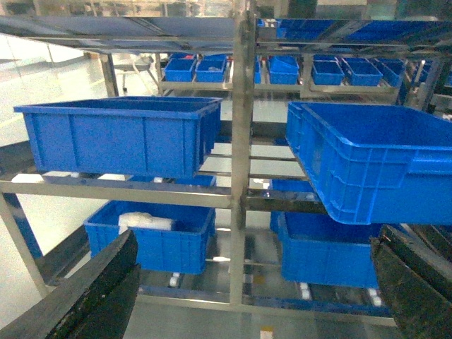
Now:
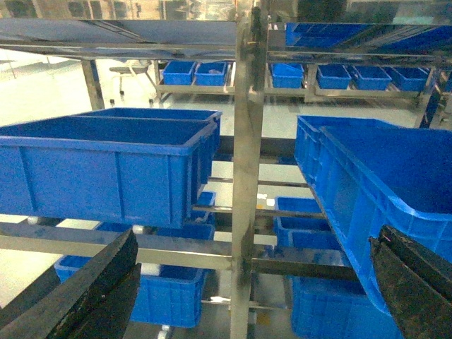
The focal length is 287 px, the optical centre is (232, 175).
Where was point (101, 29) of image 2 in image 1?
[134, 24]
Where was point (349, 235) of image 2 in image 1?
[319, 179]
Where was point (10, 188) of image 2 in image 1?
[59, 149]
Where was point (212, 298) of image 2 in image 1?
[215, 258]
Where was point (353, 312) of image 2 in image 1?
[331, 256]
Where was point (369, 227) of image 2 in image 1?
[330, 165]
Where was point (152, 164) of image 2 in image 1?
[171, 126]
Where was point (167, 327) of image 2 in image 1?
[177, 274]
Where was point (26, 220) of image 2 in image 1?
[70, 175]
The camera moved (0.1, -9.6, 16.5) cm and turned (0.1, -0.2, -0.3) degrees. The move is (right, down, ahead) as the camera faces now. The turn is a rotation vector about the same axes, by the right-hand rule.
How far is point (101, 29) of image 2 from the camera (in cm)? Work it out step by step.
In image 1: (134, 24)
Lens distortion: small
Corrected for the turn = (134, 24) rotated by (-0.1, 0.2, 0.3) degrees = (136, 24)
Shift in x = 136 - 101 = 35 px
Pixels from centre = 136 - 232 = -96 px
Depth = (focal length * move right - pixels from centre * move ahead) / shift = (287 * 0.1 - (-96) * 16.5) / 35 = (28.7 - (-1584)) / 35 = 1612.7 / 35 = 46.1 cm
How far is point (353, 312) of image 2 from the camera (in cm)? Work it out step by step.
In image 1: (331, 256)
Lens distortion: small
Corrected for the turn = (331, 256) rotated by (-0.1, 0.2, 0.3) degrees = (332, 257)
Shift in y = 257 - 312 = -55 px
Pixels from centre = 257 - 175 = 82 px
Depth = (focal length * move down - pixels from centre * move ahead) / shift = (287 * (-9.6) - 82 * 16.5) / (-55) = (-2755.2 - 1353) / (-55) = -4108.2 / (-55) = 74.7 cm
